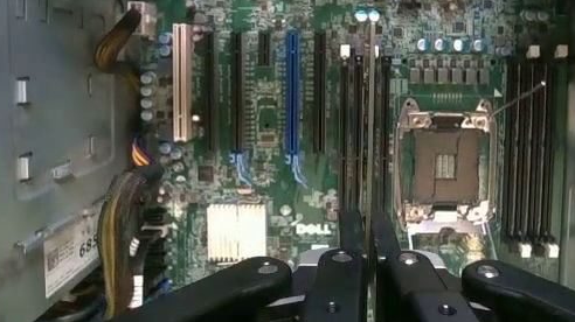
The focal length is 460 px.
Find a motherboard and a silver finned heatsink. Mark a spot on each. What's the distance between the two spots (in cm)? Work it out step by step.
Motherboard: pixel (337, 160), depth ≈ 34.9 cm
Silver finned heatsink: pixel (236, 231), depth ≈ 35.0 cm
Gap in the image plane ≈ 9.4 cm
Depth gap = 35.0 - 34.9 = 0.1 cm
Total distance = sqrt(gap in the image plane^2 + depth gap^2) = sqrt(9.4^2 + 0.1^2) = 9.4 cm
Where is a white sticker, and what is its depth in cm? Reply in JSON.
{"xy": [73, 252], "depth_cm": 27.7}
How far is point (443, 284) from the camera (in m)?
0.100
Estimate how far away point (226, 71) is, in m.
0.346
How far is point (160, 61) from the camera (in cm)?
34.6
